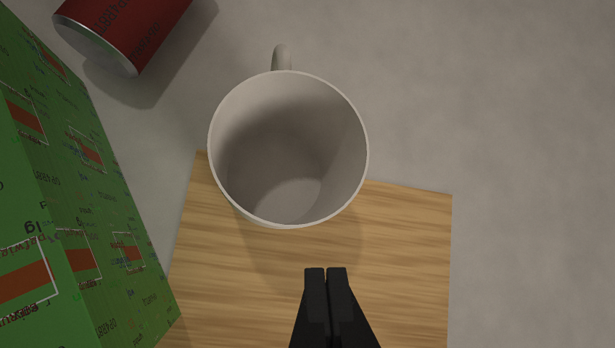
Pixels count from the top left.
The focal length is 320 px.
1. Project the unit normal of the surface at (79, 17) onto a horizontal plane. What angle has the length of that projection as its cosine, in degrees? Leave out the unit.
88
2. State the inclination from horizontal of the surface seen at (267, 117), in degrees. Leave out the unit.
86
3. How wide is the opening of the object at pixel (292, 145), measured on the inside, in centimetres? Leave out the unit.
9.3
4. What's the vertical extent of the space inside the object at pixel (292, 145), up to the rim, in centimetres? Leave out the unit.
10.2
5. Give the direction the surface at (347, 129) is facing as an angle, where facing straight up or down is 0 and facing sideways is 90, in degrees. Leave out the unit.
89
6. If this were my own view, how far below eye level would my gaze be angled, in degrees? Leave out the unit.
74
